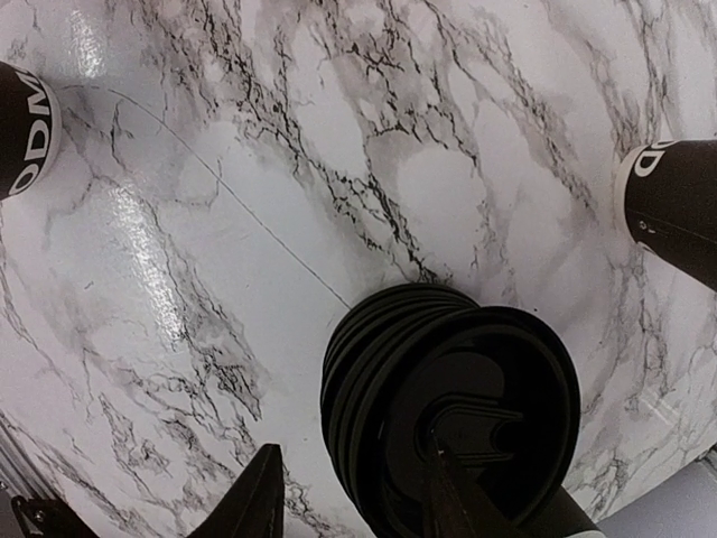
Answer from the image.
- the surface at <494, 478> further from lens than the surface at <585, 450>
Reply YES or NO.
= NO.
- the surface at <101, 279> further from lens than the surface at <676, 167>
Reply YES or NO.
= YES.
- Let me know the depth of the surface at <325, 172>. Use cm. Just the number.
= 17
